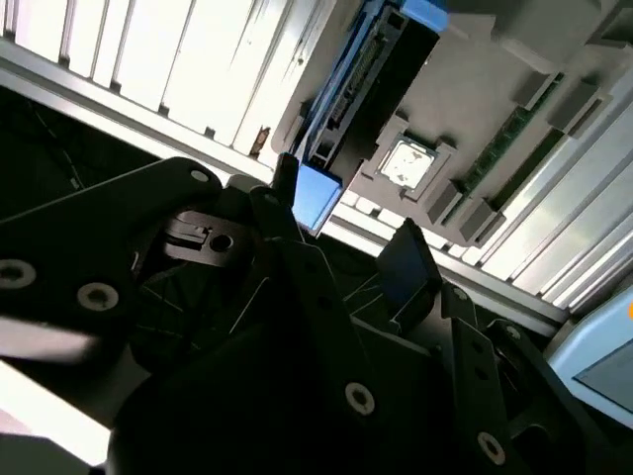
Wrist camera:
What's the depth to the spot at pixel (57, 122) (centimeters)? 115.5 centimeters.
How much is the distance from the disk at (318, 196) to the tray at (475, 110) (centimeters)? 19.2 centimeters.
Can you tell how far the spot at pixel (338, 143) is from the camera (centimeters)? 16.6 centimeters.
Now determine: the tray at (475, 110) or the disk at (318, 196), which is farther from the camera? The tray.
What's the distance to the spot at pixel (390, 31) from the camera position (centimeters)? 14.3 centimeters.
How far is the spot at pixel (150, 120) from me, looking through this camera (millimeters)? 318 millimeters.
